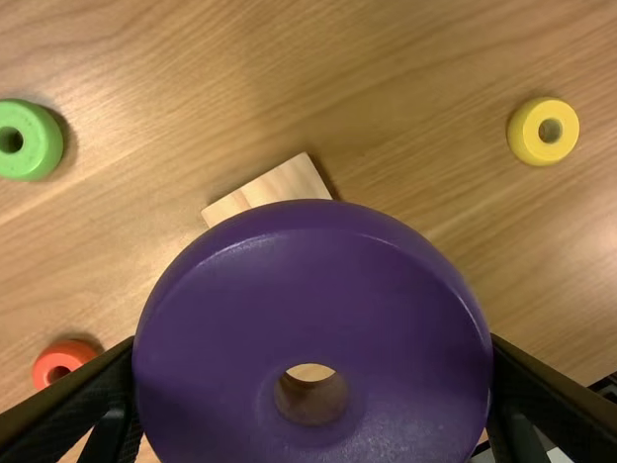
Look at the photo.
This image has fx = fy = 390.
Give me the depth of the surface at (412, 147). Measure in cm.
Approx. 28.8 centimetres
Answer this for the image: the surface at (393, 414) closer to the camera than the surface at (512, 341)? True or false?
True
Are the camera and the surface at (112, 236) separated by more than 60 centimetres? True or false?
False
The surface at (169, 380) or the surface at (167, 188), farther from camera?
The surface at (167, 188)
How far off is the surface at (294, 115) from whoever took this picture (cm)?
Approx. 27.7 centimetres
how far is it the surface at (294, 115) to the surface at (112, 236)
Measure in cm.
Approx. 15.9 centimetres
